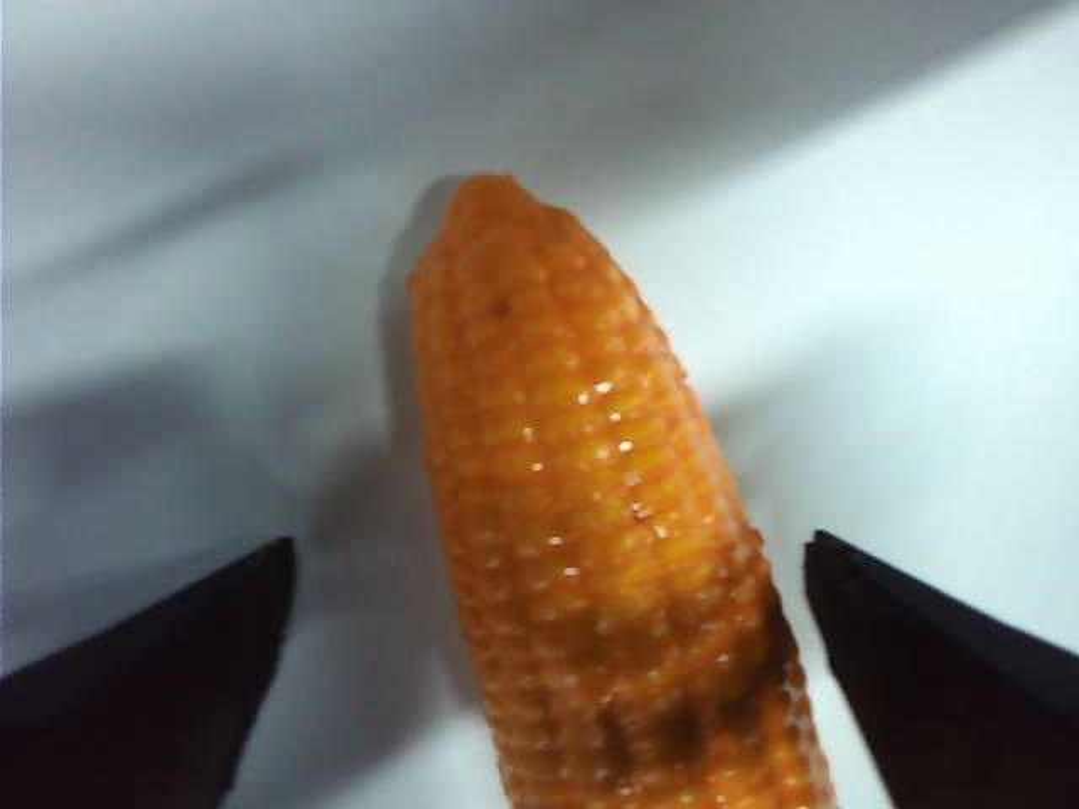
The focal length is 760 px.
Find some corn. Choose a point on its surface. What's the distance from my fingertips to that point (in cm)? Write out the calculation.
Where the fingertips would meet: pixel (552, 560), depth ≈ 13.3 cm
Corn: pixel (634, 656), depth ≈ 10.8 cm
Forward = object depth - fingertip depth = 10.8 - 13.3 = -2.5 cm
Right of the fingertips ≈ 1.2 cm
Down from the fingertips ≈ 0.8 cm
Straight-line distance = sqrt(forward^2 + right^2 + down^2) = sqrt((-2.5)^2 + 1.2^2 + 0.8^2) = 2.9 cm
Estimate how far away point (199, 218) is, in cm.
13.8
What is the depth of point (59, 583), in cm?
13.8
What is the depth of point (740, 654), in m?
0.111
